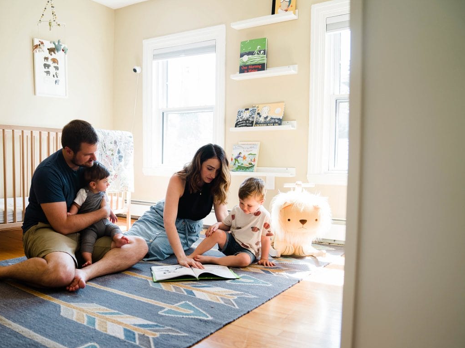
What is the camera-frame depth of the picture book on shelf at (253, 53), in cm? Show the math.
Opposite edges: (252, 39), (252, 72)
True size across the view: about 26.7 cm
Size in the image = 72 - 39 = 33 px
Focal length: about 410 px
Depth = focal length * true size / size in the image = 410 * 26.7 / 33 = 331.7 cm
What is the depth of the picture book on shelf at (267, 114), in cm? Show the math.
Opposite edges: (255, 113), (284, 113)
True size across the view: about 22.5 cm
Size in the image = 284 - 255 = 29 px
Depth = focal length * true size / size in the image = 410 * 22.5 / 29 = 318.1 cm
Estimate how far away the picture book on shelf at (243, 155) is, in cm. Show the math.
Opposite edges: (245, 141), (244, 172)
True size across the view: about 25.6 cm
Size in the image = sqrt((245 - 244)^2 + (172 - 141)^2) = 31 px
Depth = focal length * true size / size in the image = 410 * 25.6 / 31 = 338.6 cm
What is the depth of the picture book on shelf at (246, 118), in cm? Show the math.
Opposite edges: (236, 117), (255, 117)
True size across the view: about 16.1 cm
Size in the image = 255 - 236 = 19 px
Depth = focal length * true size / size in the image = 410 * 16.1 / 19 = 347.4 cm
